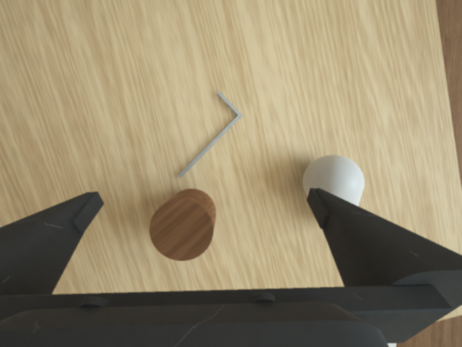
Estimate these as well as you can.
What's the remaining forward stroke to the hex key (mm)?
About 70 mm.
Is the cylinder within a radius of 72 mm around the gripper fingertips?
Yep.
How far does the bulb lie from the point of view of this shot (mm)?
About 123 mm.
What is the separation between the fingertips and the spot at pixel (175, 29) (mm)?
About 131 mm.
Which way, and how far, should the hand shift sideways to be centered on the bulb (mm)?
77 mm right.
